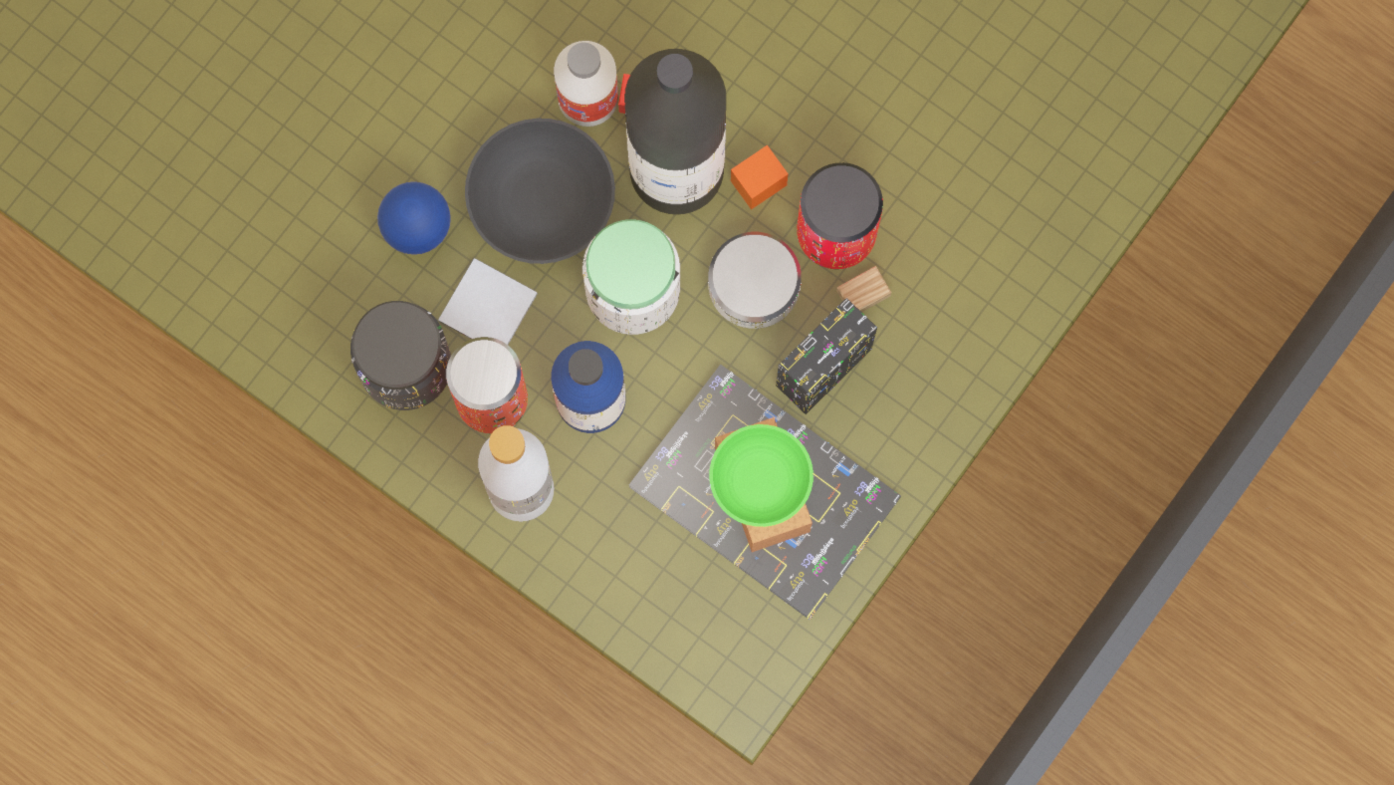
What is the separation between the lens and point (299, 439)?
373.7cm

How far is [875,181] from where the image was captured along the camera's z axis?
2.901 metres

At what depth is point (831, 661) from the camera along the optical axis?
3.687 metres

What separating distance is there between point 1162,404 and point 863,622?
430mm

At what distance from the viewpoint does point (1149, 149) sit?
301.7 cm

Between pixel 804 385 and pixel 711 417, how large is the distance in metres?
0.118

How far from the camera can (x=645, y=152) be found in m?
2.828

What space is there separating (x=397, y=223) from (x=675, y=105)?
336 millimetres

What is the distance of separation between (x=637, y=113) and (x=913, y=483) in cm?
44.7

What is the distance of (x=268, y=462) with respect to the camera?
12.242 feet

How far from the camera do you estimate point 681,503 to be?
2.940 m

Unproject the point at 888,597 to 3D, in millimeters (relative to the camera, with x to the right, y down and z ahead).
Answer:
(219, 234, 3702)

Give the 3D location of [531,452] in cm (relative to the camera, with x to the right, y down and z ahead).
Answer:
(-14.3, 5.2, 278.7)

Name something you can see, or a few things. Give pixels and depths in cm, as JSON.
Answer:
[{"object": "can", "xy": [839, 215], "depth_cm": 289.1}, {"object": "block", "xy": [865, 289], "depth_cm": 297.4}]

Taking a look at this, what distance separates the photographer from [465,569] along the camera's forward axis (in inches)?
145.96
